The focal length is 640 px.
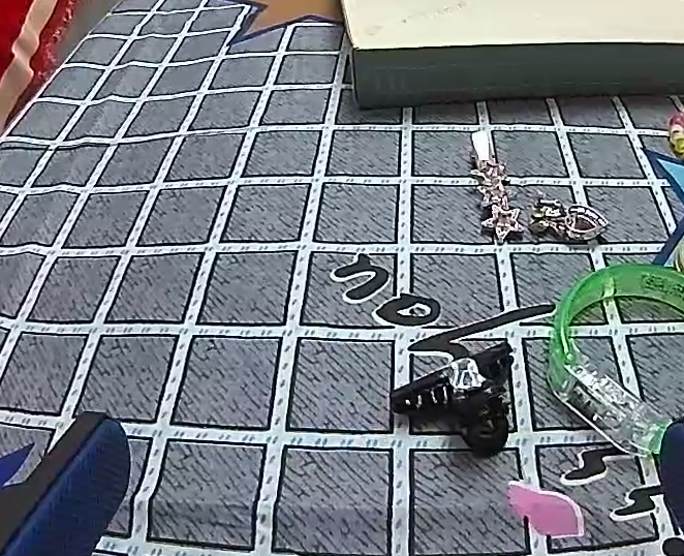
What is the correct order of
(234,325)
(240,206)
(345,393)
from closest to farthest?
(345,393), (234,325), (240,206)

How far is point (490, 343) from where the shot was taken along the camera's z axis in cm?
21.7

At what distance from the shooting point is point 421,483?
184 mm

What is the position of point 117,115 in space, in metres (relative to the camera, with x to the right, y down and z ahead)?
(-0.132, -0.093, 0.348)

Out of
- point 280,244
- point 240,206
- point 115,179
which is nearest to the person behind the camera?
point 280,244

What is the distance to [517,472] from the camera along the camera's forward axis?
0.603 feet

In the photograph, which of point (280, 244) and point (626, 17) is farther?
point (626, 17)

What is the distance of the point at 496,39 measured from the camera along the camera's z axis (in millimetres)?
367

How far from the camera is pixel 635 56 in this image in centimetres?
30.4

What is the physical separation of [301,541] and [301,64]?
278 mm

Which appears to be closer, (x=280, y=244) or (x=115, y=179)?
(x=280, y=244)

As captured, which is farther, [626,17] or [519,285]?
[626,17]

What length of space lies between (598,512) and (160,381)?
0.493ft

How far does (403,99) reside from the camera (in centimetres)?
32.1

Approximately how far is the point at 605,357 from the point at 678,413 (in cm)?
3.3

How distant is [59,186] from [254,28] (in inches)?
7.21

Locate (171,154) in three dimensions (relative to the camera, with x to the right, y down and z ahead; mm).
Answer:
(-88, -62, 313)

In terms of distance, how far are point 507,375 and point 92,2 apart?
4.167 ft

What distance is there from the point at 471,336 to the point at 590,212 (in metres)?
0.085

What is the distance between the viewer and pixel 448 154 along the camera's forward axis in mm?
295

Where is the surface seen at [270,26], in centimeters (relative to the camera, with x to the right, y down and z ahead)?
(-5.1, -17.0, 41.0)

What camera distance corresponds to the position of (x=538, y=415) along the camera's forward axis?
0.196m

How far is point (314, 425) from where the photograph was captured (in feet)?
0.660
